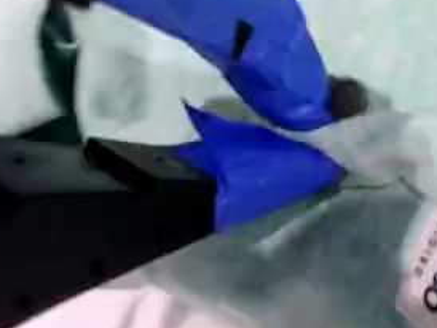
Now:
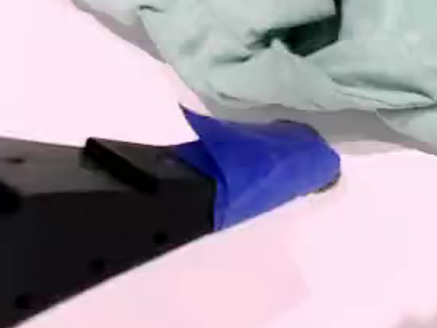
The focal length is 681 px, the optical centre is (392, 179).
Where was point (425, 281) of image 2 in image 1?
out of view
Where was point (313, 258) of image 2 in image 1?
out of view
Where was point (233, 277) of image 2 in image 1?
out of view
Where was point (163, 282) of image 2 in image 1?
out of view
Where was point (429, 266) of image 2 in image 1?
out of view
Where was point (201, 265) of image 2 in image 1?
out of view
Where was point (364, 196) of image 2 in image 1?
out of view
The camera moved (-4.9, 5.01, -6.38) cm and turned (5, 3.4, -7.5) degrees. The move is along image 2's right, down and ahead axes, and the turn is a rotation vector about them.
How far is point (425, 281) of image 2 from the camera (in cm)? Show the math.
Same point in image 1: out of view, so can't triangulate
Estimated depth ≈ 19.0 cm
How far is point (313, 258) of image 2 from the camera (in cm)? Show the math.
Same point in image 1: out of view, so can't triangulate
Estimated depth ≈ 20.7 cm
